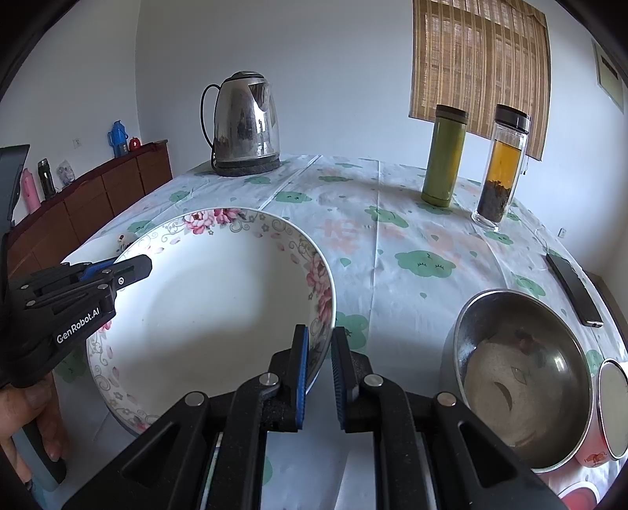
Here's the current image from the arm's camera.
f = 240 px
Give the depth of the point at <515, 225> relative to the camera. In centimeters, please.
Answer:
Around 36.3 cm.
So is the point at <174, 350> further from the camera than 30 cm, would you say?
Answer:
No
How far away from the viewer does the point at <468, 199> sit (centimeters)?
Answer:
Estimated at 43.7 cm.
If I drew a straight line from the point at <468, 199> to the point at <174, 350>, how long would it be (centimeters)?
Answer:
Estimated: 56.4 cm.
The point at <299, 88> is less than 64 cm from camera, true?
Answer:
No
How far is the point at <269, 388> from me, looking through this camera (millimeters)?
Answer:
71 mm.
